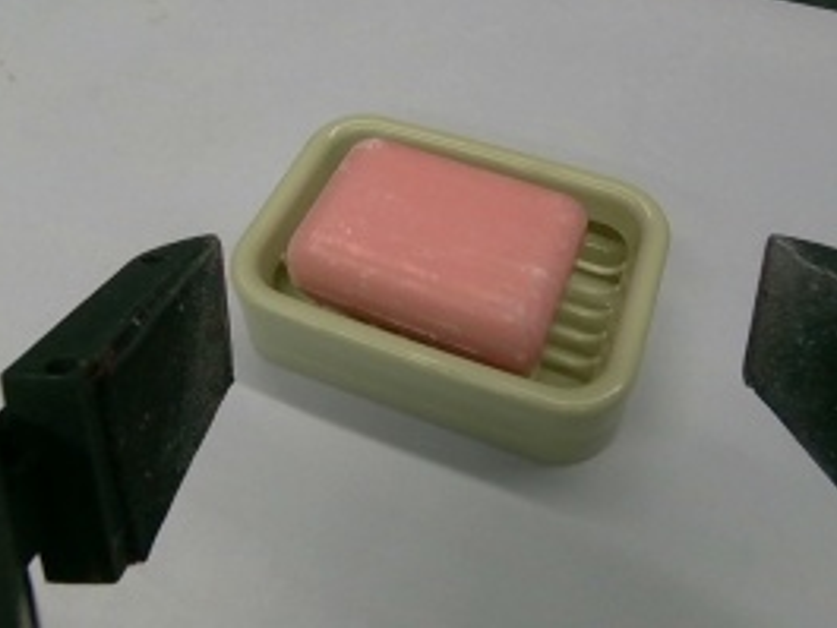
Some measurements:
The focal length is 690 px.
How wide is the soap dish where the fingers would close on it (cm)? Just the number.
12.0
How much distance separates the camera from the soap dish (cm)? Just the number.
17.9
